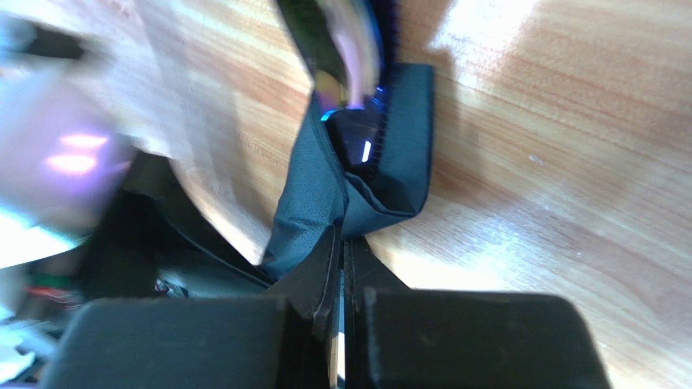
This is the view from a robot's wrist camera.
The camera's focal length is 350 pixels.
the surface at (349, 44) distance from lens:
94 mm
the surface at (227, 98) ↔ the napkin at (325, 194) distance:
60 mm
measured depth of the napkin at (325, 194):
139 mm
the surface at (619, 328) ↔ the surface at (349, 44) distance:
119 mm
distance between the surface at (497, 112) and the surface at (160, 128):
187 mm
